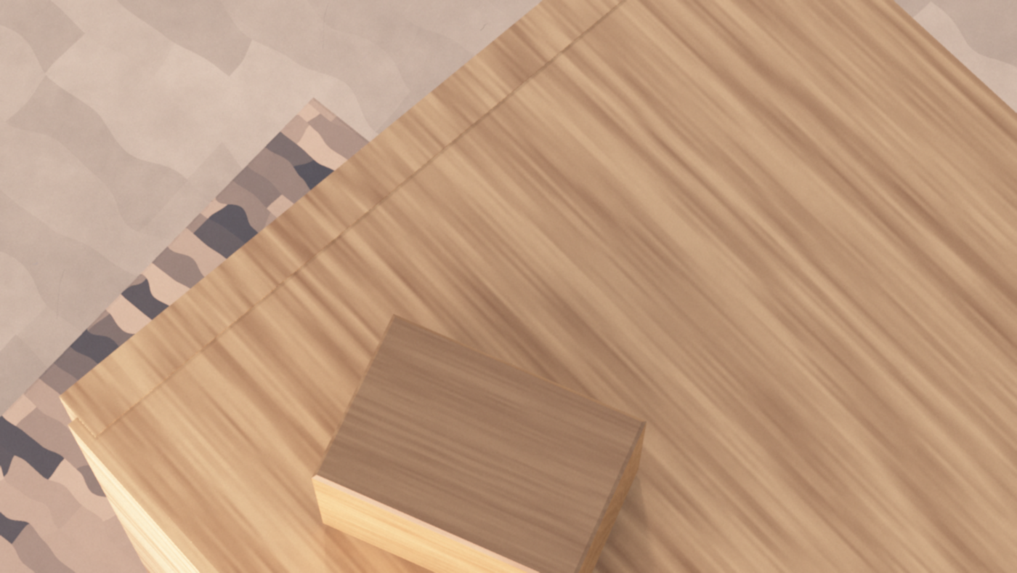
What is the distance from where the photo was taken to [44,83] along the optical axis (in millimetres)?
2271

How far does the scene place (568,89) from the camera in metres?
0.746

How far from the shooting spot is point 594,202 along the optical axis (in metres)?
0.732

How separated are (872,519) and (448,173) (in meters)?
0.163

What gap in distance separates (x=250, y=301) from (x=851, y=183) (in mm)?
183

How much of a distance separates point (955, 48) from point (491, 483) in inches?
67.29

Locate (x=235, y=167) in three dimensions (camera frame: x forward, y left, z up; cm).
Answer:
(224.0, 25.0, 10.9)

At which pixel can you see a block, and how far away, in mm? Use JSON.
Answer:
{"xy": [475, 461], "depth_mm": 654}

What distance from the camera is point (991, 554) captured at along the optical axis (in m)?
0.693

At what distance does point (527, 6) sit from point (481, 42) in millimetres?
57

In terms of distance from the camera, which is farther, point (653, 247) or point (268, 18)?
point (268, 18)

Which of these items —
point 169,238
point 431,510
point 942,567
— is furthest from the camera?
point 169,238

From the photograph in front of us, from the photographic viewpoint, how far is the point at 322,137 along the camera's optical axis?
1.384 metres

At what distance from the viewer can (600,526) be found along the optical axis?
25.65 inches

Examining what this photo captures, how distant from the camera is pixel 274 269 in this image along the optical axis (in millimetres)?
724

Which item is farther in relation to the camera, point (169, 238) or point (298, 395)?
point (169, 238)

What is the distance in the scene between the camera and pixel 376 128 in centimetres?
225.5

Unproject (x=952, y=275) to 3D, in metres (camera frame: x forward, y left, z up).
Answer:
(0.724, -0.132, 0.003)
